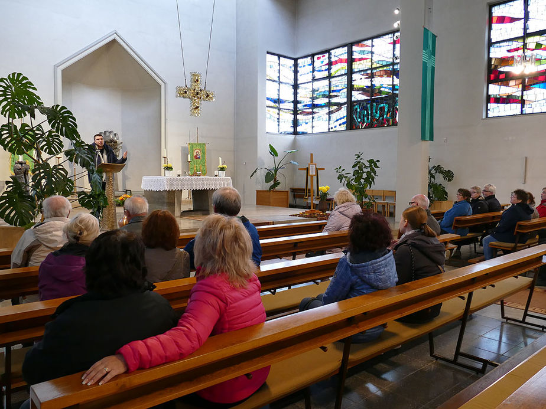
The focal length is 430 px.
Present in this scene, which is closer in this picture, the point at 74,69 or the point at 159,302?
the point at 159,302

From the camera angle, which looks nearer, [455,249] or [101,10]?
[455,249]

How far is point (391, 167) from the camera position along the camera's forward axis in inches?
453

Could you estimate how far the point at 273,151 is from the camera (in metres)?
12.7

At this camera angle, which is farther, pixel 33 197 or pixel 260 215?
pixel 260 215

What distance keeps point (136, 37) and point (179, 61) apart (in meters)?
1.31

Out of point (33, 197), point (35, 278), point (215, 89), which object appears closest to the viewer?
point (35, 278)

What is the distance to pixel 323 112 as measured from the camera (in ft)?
43.7

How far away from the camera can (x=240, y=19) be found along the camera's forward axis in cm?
1298

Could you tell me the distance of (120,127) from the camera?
12.1 m

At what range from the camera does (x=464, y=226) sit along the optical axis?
5.64m

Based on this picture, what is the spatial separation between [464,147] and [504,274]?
300 inches

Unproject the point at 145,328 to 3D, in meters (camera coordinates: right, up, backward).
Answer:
(-0.41, -0.39, -1.36)

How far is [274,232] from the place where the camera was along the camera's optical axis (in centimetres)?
495

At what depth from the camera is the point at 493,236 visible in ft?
18.0

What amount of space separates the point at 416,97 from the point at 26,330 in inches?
303

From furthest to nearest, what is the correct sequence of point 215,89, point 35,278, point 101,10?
point 215,89
point 101,10
point 35,278

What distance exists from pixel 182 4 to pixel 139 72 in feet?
7.61

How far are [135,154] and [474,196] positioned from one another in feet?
29.4

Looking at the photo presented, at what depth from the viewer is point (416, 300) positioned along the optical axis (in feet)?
7.72

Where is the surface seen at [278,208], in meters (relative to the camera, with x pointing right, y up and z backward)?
(0.13, -0.11, -11.20)

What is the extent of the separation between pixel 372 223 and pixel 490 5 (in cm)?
973

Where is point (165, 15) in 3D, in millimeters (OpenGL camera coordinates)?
(-2942, 5203, -11750)
